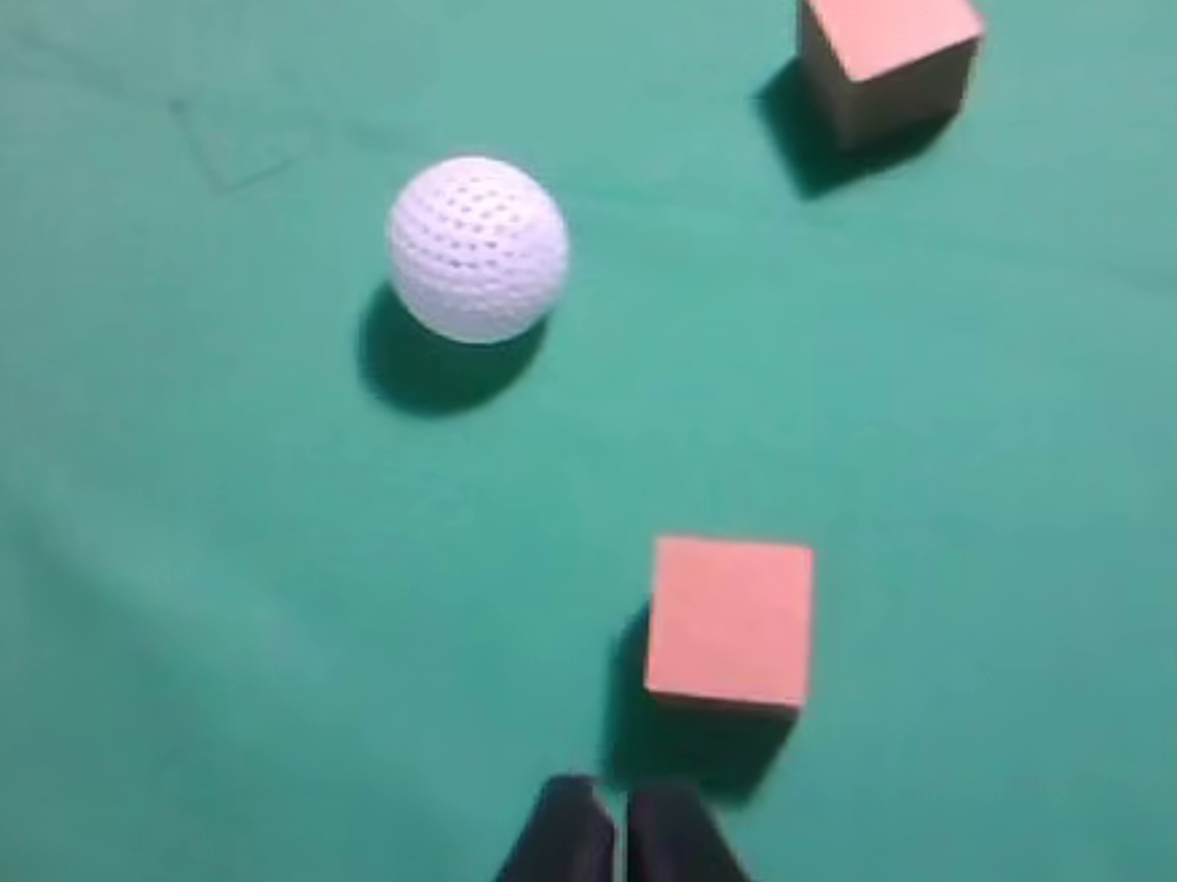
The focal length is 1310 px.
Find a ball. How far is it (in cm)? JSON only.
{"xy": [473, 247], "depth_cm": 28.2}
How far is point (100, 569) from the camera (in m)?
0.305
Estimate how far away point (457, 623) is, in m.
0.295
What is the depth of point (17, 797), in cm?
29.0
